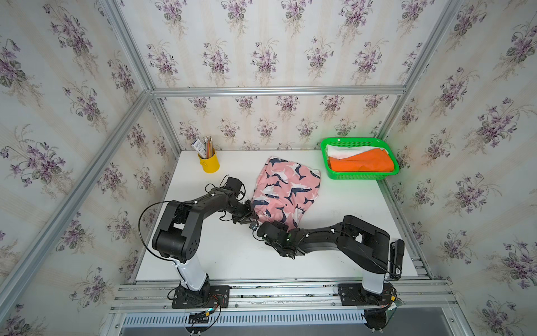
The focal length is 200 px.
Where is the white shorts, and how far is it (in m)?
(334, 153), 1.119 m
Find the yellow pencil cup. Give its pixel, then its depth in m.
(211, 165), 1.062 m
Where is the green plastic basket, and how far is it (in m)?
(334, 175), 1.028 m
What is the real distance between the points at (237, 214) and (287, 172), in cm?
39.7
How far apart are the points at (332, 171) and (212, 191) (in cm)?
60.8
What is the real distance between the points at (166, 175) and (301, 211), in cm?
76.1
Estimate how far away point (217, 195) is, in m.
0.660
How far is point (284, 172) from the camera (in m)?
1.099
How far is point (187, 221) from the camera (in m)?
0.530
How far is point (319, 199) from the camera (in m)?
1.021
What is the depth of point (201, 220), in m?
0.505
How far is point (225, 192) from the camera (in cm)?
70.5
